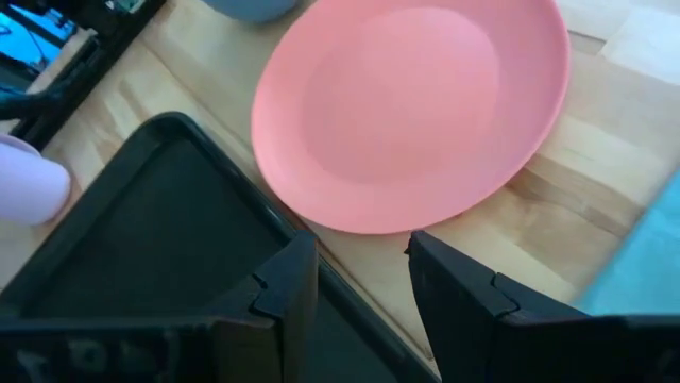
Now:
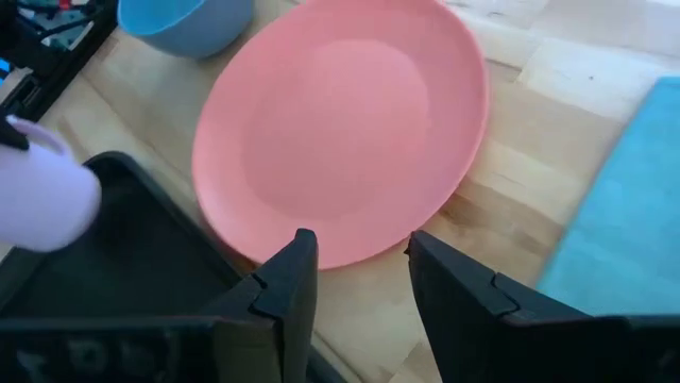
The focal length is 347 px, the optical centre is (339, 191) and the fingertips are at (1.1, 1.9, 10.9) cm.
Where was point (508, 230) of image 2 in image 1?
[580, 207]
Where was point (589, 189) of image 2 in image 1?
[675, 171]
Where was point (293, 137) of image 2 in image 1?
[353, 105]
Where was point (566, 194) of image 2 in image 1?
[650, 174]
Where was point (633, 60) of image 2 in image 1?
out of view
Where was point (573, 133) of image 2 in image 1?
[662, 110]
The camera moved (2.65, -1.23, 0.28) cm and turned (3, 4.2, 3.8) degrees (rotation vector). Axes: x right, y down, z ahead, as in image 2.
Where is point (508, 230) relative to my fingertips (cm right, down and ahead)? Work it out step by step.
Same point in image 1: (580, 207)
Lens distortion: small
Without the rotation = (580, 207) rotated by (-3, -4.2, -3.8) degrees = (546, 210)
Parallax in x = 546 − 508 = 38 px
Pixels from centre = 546 − 339 = 207 px
Depth = (focal length × move right − pixels from centre × move ahead) ÷ parallax = (347 × 2.65 − 207 × 0.28) ÷ 38 = (919.55 − 57.96) ÷ 38 = 861.59 ÷ 38 = 22.7 cm
Right of the camera = (x − centre x) × depth ÷ focal length = (508 − 339) × 22.7 ÷ 347 = 11.1 cm
Down from the camera = (y − centre y) × depth ÷ focal length = (230 − 191) × 22.7 ÷ 347 = 2.6 cm
From the fingertips = (right, down, depth) − fingertips = (11.1, 2.6, 22.7) − (1.1, 1.9, 10.9) = (10.0, 0.7, 11.8) cm
Would the fingertips close on that exact spot? no
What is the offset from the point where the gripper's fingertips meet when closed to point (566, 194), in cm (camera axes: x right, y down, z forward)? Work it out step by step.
Same point in image 1: (650, 174)
Lens distortion: small
Without the rotation = (650, 174) rotated by (-3, -4.2, -3.8) degrees = (605, 174)
Parallax in x = 605 − 566 = 39 px
Pixels from centre = 605 − 339 = 266 px
Depth = (focal length × move right − pixels from centre × move ahead) ÷ parallax = (347 × 2.65 − 266 × 0.28) ÷ 39 = (919.55 − 74.48) ÷ 39 = 845.07 ÷ 39 = 21.7 cm
Right of the camera ≈ 14.4 cm
Down from the camera ≈ 0.1 cm
From the fingertips = (right, down, depth) − fingertips = (14.4, 0.1, 21.7) − (1.1, 1.9, 10.9) = (13.3, -1.8, 10.8) cm
Would the fingertips close on that exact spot? no
